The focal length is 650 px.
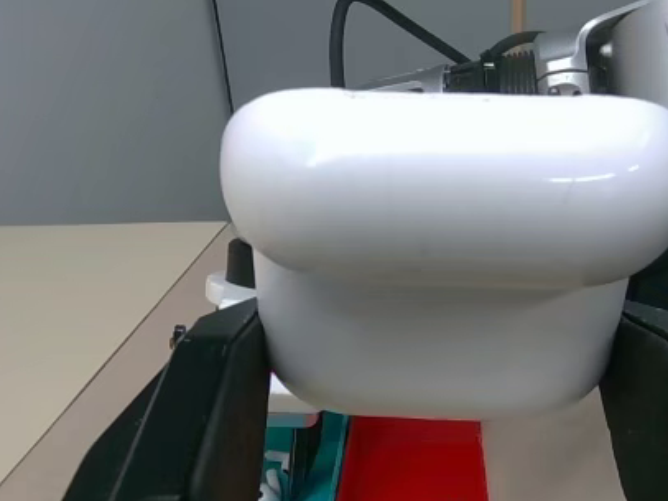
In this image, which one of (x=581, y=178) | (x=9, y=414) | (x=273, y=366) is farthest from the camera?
(x=9, y=414)

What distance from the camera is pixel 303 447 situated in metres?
0.33

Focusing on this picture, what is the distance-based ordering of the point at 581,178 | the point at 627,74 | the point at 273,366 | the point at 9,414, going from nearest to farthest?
the point at 581,178
the point at 273,366
the point at 627,74
the point at 9,414

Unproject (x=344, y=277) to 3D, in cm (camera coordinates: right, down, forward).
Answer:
(0.1, 0.3, 7.7)

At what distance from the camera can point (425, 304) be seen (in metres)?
0.08

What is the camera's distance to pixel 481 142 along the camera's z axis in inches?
2.72

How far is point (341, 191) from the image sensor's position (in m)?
0.07

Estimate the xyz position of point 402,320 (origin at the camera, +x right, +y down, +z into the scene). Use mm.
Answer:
(9, 9, 85)

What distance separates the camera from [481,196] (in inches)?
2.68

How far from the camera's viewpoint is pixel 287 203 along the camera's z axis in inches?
2.77

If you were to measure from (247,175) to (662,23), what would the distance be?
0.834ft

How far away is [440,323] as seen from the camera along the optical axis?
8.4 centimetres

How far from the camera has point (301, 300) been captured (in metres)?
0.09

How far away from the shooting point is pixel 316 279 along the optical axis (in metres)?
0.08

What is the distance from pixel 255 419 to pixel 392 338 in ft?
0.07

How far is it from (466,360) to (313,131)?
0.04 m

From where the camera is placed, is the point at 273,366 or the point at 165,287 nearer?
the point at 273,366

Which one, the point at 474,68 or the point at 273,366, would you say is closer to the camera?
the point at 273,366

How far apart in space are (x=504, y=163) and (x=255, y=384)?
0.04 m

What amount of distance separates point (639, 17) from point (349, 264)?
0.26 m

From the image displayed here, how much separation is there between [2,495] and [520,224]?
0.37 m

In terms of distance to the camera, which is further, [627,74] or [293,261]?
[627,74]

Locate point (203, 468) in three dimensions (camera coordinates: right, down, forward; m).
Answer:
(-0.013, 0.021, 0.063)
